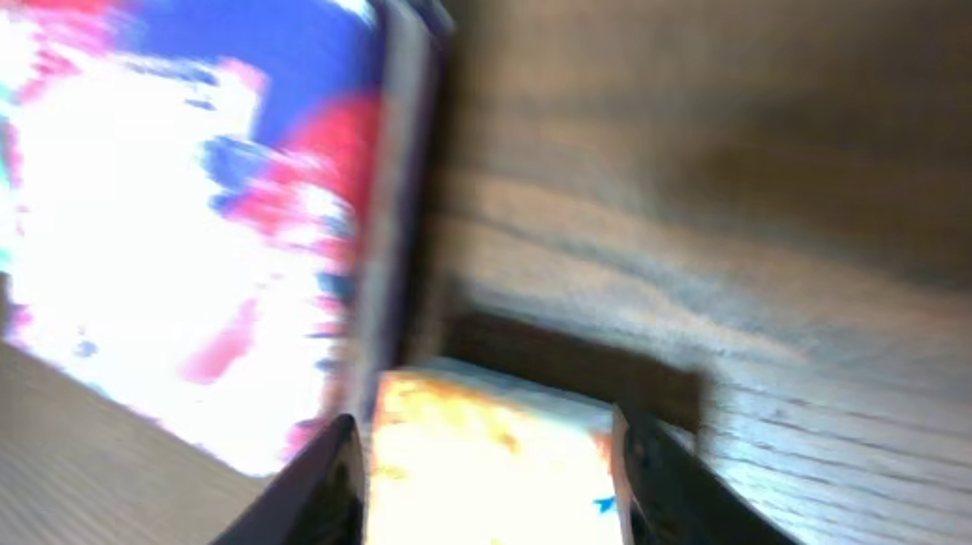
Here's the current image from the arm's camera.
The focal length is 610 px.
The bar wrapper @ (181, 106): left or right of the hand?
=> Left
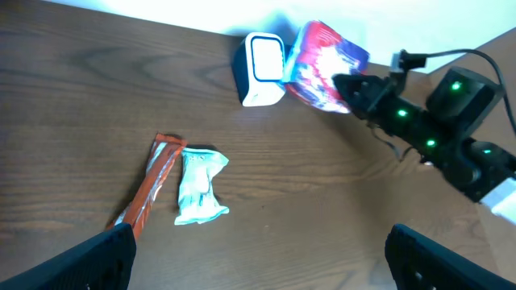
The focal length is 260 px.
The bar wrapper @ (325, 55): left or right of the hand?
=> Right
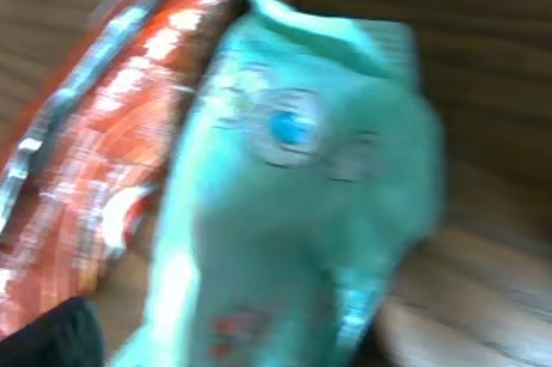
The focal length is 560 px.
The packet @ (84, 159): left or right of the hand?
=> Left
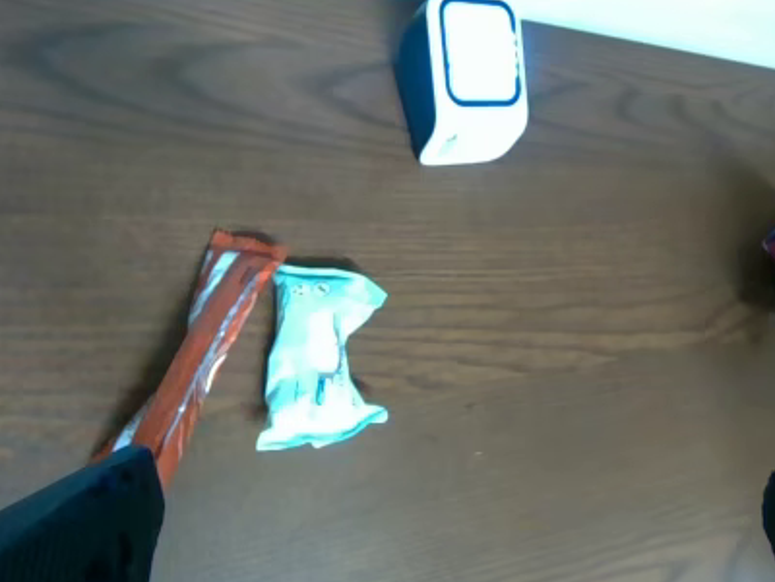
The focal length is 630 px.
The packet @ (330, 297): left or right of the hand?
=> Left
